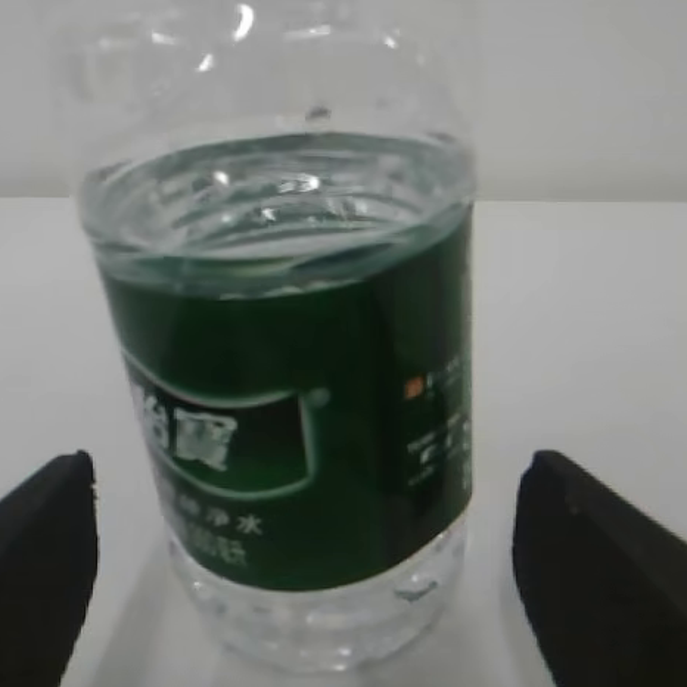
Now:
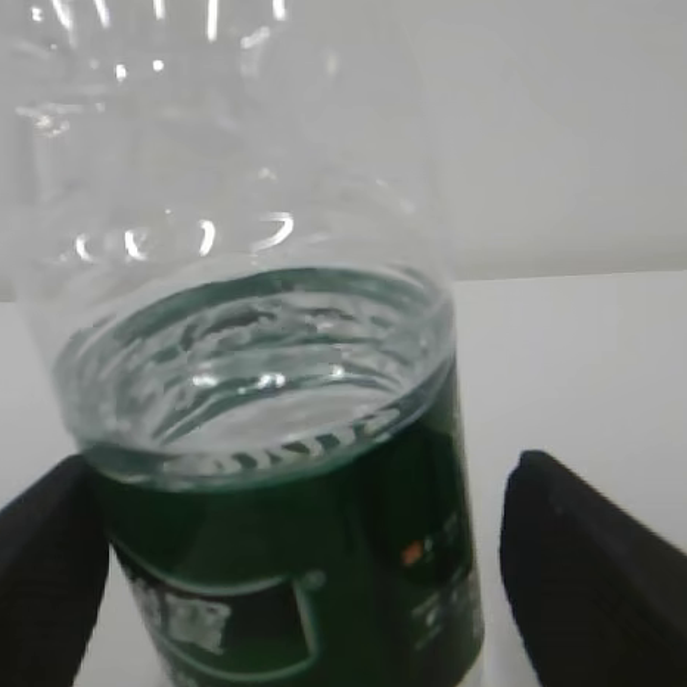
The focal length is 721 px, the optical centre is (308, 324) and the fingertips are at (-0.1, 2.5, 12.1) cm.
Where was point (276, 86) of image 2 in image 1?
out of view
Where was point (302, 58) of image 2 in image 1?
out of view
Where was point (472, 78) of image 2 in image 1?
out of view
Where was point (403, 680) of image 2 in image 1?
[392, 513]
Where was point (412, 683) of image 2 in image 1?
[400, 518]
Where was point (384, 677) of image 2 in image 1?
[375, 506]
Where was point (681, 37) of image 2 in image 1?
out of view
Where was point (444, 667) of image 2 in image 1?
[432, 509]
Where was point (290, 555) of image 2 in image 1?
[299, 369]
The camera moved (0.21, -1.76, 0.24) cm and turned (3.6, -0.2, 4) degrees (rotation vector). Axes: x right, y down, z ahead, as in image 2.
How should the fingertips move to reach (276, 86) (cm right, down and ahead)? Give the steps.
Match in image 1: out of view, so can't triangulate
Depth by eye ≈ 30.9 cm
Right of the camera = (x - centre x) × depth / focal length = (276 - 308) × 30.9 / 721 = -1.4 cm
Down from the camera = (y - centre y) × depth / focal length = (86 - 324) × 30.9 / 721 = -10.2 cm
Offset = (right, down, depth) - fingertips = (-1.4, -10.2, 30.9) - (-0.1, 2.5, 12.1) = (-1.3, -12.7, 18.8) cm
Between the fingers? no
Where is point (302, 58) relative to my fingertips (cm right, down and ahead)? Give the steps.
Match in image 1: out of view, so can't triangulate
Depth by eye ≈ 30.1 cm
Right of the camera = (x - centre x) × depth / focal length = (302 - 308) × 30.1 / 721 = -0.3 cm
Down from the camera = (y - centre y) × depth / focal length = (58 - 324) × 30.1 / 721 = -11.1 cm
Offset = (right, down, depth) - fingertips = (-0.3, -11.1, 30.1) - (-0.1, 2.5, 12.1) = (-0.2, -13.6, 18.0) cm
Between the fingers? no
